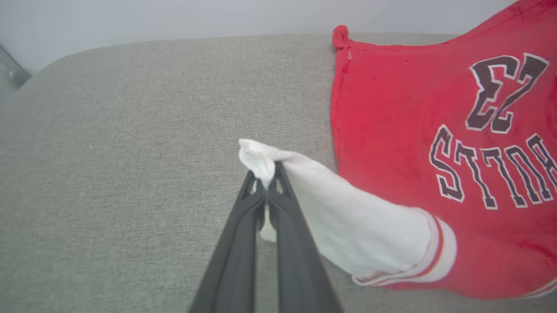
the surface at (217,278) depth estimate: 54 mm
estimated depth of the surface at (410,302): 147 mm
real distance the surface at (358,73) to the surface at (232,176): 218 mm
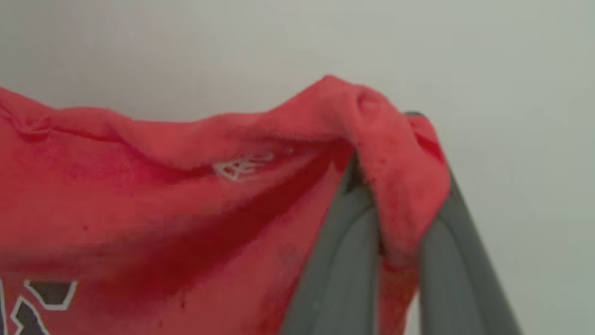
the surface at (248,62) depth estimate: 310 mm
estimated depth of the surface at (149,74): 341 mm
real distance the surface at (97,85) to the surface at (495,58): 306 mm
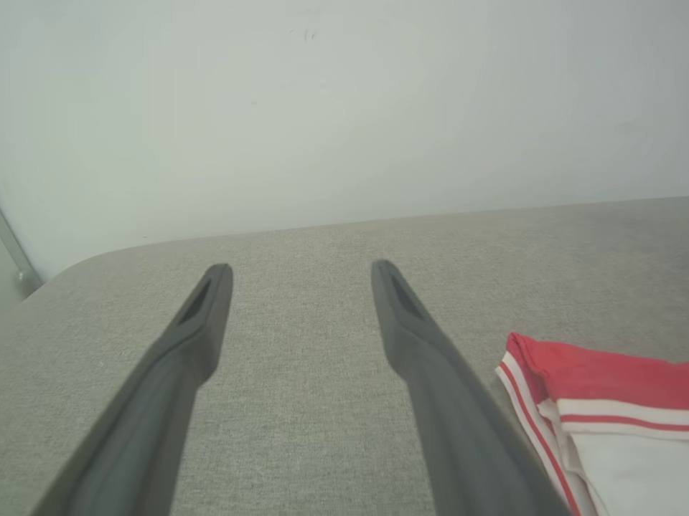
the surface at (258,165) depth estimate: 637 mm
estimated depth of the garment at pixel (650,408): 191 mm
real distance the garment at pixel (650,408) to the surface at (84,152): 817 mm
